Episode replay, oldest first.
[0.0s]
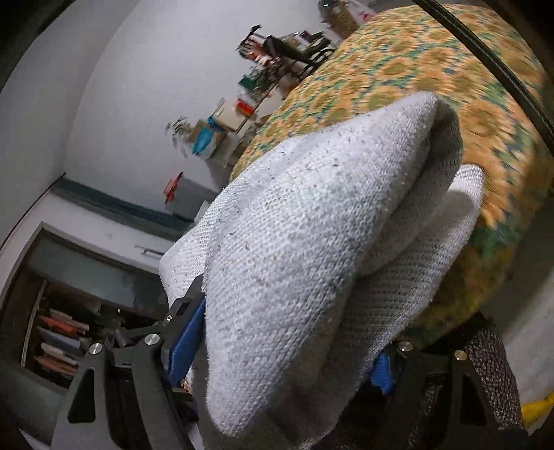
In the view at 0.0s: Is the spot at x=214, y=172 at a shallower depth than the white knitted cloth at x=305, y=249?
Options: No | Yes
No
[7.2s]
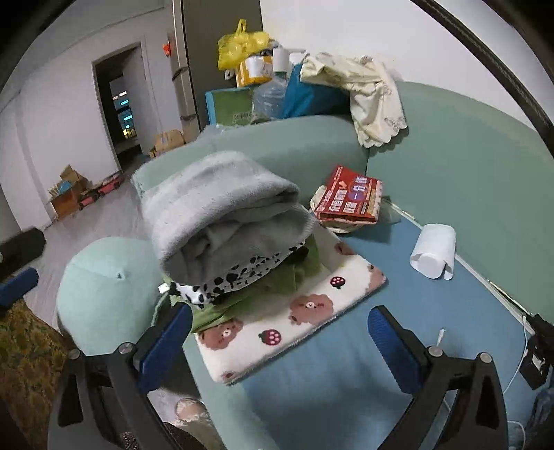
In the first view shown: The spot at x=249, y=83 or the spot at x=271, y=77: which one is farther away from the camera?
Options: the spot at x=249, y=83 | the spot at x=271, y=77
the spot at x=249, y=83
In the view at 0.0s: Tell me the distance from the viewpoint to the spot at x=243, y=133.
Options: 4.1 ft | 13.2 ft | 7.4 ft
7.4 ft
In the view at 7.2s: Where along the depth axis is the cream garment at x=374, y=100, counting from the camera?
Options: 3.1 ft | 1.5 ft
1.5 ft
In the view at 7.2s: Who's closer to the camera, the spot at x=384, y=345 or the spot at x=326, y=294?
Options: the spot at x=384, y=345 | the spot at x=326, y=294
the spot at x=384, y=345
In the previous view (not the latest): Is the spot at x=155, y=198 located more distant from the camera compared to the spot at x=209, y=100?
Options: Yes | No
Yes
